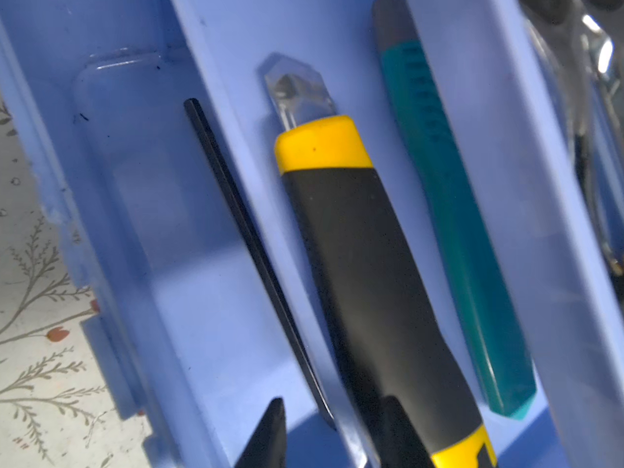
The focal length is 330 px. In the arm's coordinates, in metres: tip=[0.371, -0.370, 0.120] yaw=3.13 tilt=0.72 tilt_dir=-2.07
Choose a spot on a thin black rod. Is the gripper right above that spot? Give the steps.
Thin black rod: at (240, 217)
Where the gripper would land: (329, 419)
Offset right in the image ~ -0.013 m
Offset up in the image ~ 0.071 m
Image right, in the arm's axes = (cos(yaw), sin(yaw)) = (cos(3.13), sin(3.13)) = (-1.000, 0.012)
Image up, in the arm's axes = (-sin(yaw), cos(yaw)) = (-0.012, -1.000)
Move = offset right * image right + offset up * image up = -0.013 * (-1.000, 0.012) + 0.071 * (-0.012, -1.000) = (0.012, -0.071) m
Goal = tip + move = (0.371, -0.370) + (0.012, -0.071) = (0.383, -0.441) m
Length of the move = sqrt(0.012**2 + (-0.071)**2) = 0.072 m
Lined up (within 0.02 m)? 0.072 >= 0.02, so no
